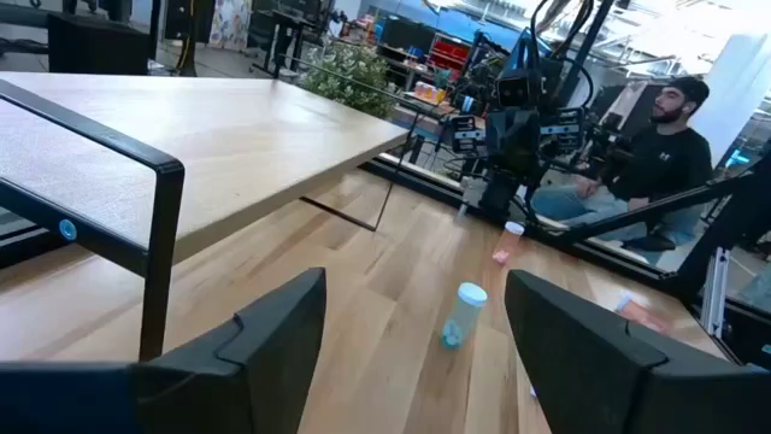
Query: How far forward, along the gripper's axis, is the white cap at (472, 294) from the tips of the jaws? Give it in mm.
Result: 209 mm.
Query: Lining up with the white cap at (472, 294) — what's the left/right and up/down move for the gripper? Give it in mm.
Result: Right: 65 mm and down: 126 mm.
